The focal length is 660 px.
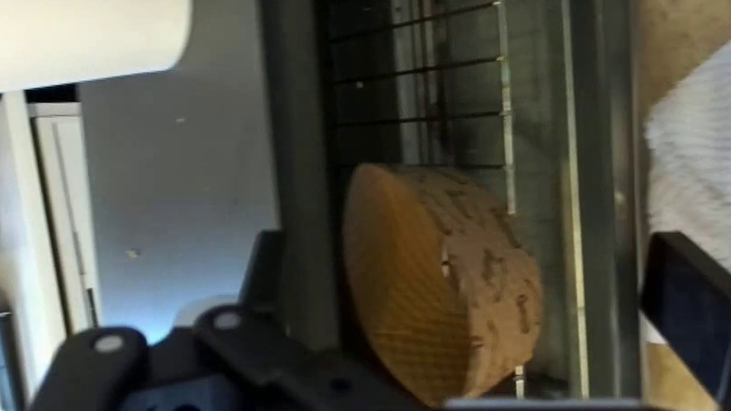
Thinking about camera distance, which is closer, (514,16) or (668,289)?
(668,289)

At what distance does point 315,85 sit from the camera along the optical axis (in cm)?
21.8

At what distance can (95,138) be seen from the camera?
1.078 feet

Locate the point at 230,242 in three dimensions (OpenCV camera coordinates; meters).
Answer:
(-0.048, 0.013, 0.235)

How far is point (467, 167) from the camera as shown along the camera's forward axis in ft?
1.310

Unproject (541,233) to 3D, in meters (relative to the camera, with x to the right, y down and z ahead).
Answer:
(0.095, 0.015, 0.362)

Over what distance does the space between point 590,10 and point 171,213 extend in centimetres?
21.8

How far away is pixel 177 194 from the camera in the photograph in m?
0.263

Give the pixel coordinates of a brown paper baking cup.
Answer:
(489, 278)

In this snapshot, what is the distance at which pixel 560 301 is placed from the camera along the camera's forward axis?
344mm

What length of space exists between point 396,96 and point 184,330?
290 mm

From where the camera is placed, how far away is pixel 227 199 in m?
0.233

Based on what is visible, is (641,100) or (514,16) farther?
(514,16)

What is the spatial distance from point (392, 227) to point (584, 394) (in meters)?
0.146

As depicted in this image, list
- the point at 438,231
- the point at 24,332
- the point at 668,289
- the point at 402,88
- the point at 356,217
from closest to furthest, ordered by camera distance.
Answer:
the point at 668,289 < the point at 438,231 < the point at 356,217 < the point at 402,88 < the point at 24,332

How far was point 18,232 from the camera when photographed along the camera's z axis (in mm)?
1183

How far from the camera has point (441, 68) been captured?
0.394 meters

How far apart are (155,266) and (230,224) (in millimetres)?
75
